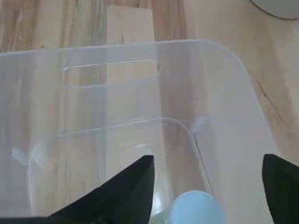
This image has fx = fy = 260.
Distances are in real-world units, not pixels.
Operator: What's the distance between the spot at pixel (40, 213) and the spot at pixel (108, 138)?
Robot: 2.6 inches
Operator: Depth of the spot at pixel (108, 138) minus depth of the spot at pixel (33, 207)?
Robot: 1.1 inches
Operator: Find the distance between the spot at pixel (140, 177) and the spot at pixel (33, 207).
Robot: 4.5 inches
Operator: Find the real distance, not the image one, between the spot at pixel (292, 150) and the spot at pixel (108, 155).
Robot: 6.2 inches
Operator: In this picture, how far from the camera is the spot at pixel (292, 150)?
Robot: 8.5 inches
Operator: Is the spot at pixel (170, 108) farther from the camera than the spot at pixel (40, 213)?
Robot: yep
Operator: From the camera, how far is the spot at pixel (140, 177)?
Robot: 3.4 inches
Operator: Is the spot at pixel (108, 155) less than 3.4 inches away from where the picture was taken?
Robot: nope
